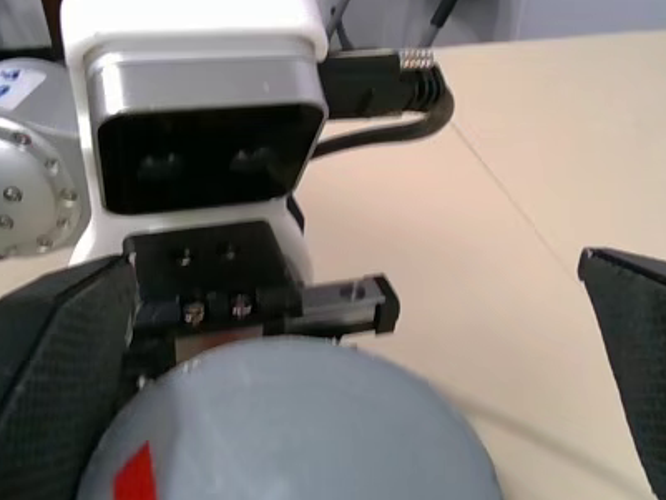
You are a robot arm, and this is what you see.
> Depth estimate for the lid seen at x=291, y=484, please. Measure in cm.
7.2
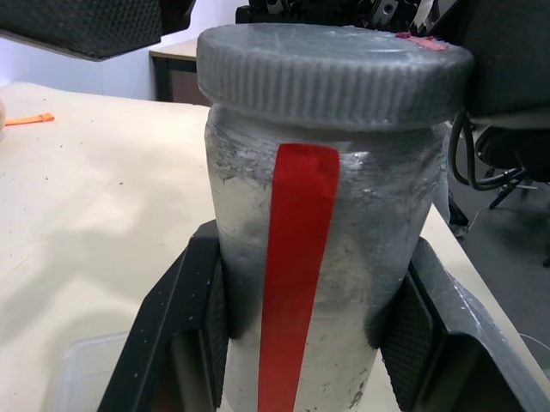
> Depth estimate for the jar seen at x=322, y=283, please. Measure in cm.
6.2
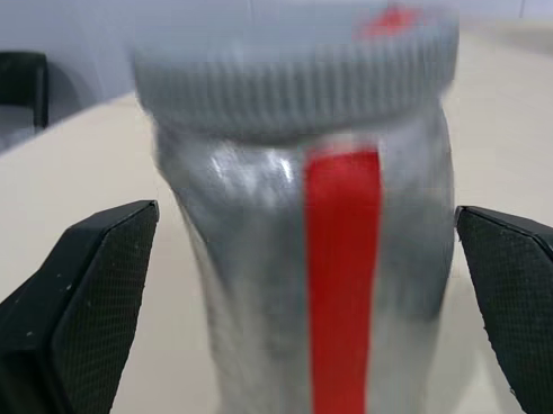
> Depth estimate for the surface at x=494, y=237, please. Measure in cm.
8.5
